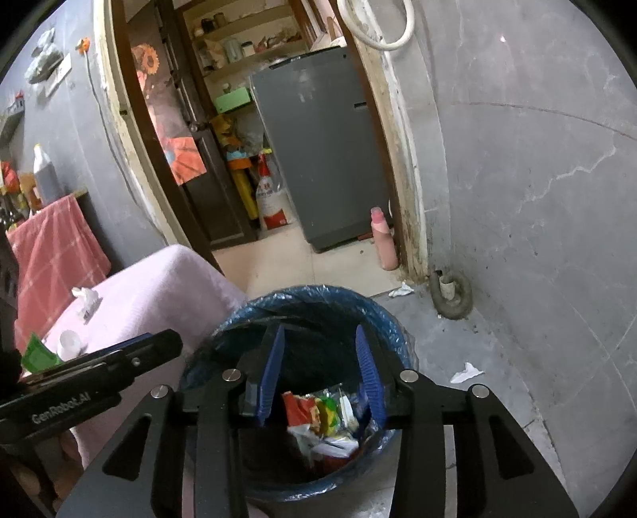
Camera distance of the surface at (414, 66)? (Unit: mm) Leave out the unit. 421
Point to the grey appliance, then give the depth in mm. (327, 159), 909 mm
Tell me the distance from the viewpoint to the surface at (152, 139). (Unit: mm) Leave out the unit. 559
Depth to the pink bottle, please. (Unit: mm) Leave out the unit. 833
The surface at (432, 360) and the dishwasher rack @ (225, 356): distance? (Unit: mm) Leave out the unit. not found
